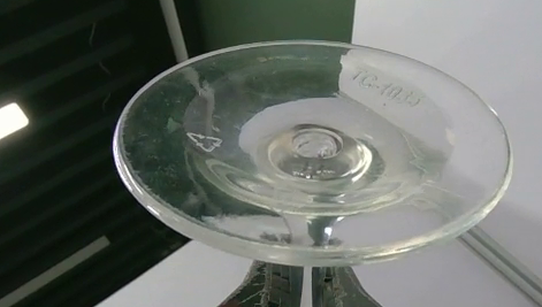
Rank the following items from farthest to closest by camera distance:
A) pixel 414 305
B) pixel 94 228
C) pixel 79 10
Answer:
pixel 94 228 > pixel 79 10 > pixel 414 305

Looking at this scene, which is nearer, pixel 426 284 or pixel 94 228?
pixel 426 284

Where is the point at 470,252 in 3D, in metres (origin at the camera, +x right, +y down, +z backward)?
(0.360, 0.178, -0.858)

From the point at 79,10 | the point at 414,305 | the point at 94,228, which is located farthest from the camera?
the point at 94,228

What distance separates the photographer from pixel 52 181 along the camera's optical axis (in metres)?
2.161

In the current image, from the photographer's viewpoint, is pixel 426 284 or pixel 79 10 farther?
pixel 79 10

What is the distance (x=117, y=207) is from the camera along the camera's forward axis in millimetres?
2477

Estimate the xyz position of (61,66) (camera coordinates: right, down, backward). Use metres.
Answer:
(-0.749, -0.312, -1.901)

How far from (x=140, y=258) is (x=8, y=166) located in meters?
1.000

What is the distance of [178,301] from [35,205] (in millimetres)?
1546

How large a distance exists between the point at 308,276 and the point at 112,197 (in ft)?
7.969

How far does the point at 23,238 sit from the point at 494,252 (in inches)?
80.55

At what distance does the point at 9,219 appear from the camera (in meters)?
2.149

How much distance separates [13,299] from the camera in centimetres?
240.5

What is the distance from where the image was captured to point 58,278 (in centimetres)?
251.0

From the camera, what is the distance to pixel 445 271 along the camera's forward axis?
84.0 centimetres

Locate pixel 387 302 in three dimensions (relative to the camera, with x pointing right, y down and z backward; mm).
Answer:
(198, 254, -817)

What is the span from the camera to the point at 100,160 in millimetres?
2242

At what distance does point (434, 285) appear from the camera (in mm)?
826

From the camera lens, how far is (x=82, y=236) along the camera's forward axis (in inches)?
96.51

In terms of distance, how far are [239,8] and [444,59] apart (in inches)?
41.51

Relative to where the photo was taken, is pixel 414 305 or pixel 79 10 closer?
pixel 414 305

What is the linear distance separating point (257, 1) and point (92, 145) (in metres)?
1.022
